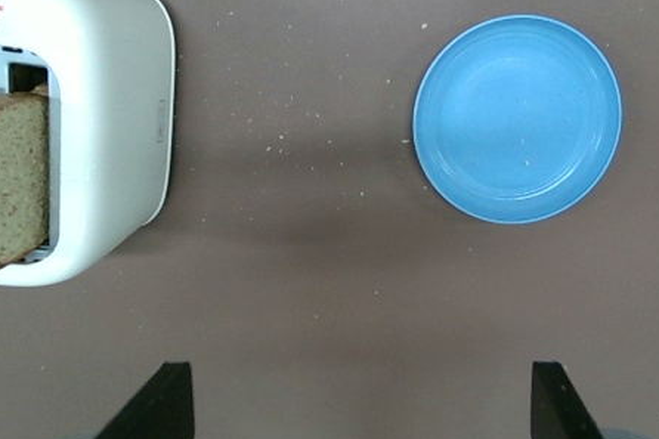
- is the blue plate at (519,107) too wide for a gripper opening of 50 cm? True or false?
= false
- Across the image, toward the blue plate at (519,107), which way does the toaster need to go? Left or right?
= right
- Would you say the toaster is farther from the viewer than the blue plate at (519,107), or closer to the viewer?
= closer
